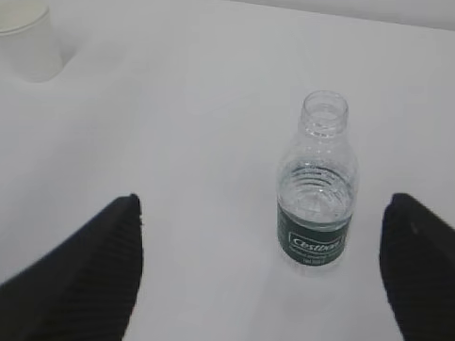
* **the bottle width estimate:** 5.6 centimeters
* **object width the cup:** 6.3 centimeters
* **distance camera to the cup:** 52.2 centimeters
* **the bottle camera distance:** 31.7 centimeters
